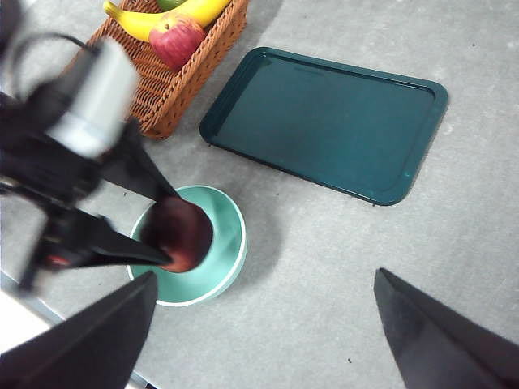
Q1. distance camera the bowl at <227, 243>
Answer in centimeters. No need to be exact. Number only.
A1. 38

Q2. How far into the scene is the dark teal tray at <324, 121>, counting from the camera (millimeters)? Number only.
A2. 434

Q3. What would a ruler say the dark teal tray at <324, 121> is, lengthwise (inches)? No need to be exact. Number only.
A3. 11

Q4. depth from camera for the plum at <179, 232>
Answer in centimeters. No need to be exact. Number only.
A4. 30

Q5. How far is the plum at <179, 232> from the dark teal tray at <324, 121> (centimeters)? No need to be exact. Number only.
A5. 23

